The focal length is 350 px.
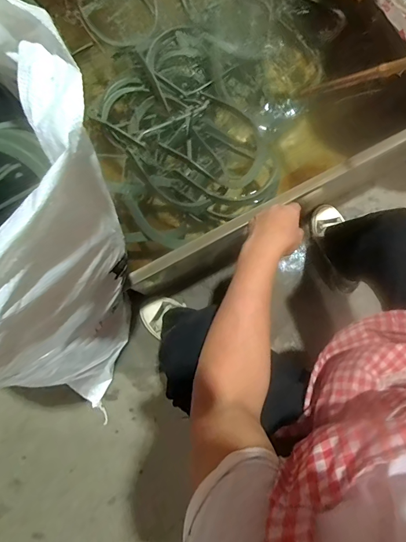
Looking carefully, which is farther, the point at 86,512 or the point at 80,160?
the point at 86,512

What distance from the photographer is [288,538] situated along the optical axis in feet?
0.698

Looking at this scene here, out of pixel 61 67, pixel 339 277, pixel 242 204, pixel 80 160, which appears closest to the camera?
pixel 61 67

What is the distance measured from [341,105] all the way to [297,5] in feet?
0.882

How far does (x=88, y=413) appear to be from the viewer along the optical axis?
95.1 cm

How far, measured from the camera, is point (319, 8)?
72.9 centimetres

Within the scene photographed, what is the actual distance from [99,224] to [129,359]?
567mm

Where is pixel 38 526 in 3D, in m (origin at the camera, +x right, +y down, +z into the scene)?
(-0.324, 0.504, 0.822)

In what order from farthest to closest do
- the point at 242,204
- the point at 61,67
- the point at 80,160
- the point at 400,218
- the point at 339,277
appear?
1. the point at 339,277
2. the point at 242,204
3. the point at 400,218
4. the point at 80,160
5. the point at 61,67

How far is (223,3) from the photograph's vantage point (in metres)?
0.776

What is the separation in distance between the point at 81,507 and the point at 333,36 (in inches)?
45.92

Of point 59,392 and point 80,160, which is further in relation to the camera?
point 59,392

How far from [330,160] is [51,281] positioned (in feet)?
2.468

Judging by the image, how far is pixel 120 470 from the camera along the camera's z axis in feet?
3.046

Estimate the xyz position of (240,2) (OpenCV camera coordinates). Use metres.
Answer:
(0.093, -0.671, 0.775)

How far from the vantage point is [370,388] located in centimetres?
40.1

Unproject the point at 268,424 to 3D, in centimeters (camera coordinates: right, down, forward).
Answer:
(7.9, 17.4, 42.7)

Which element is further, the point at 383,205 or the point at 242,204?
the point at 383,205

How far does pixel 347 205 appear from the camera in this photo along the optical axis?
2.874 ft

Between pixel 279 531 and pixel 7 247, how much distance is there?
22.8 cm

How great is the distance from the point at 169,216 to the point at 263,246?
46.0 centimetres

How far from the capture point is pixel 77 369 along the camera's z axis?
0.742 meters

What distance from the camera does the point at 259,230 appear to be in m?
0.447
